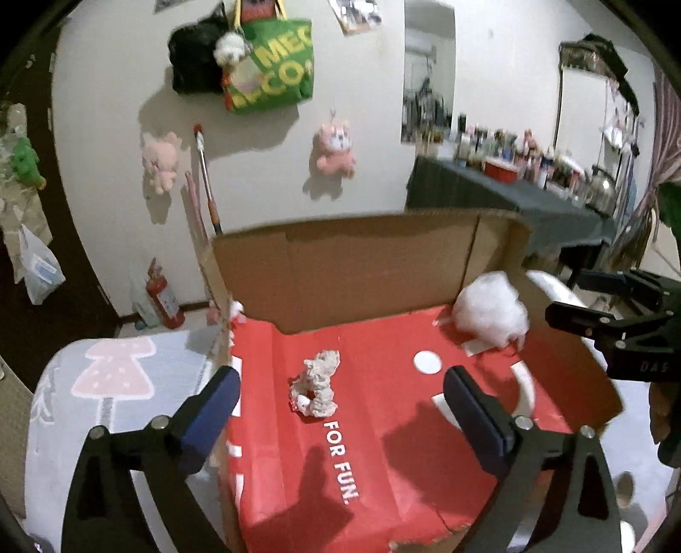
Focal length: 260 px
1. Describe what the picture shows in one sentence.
Between the dark jaws of a gripper, a cardboard box with a red interior holds a crumpled beige item and a puffy white bundle, in a room with plush toys and a bag hanging on a white wall and a cluttered table at the back.
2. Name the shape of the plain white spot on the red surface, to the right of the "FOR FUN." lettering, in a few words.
Round, like a disc
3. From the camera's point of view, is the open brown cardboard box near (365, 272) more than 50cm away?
no
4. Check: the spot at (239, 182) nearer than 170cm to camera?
yes
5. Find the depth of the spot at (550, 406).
20.6cm
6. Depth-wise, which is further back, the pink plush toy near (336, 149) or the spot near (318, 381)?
the pink plush toy
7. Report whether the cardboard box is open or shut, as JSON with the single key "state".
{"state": "open"}
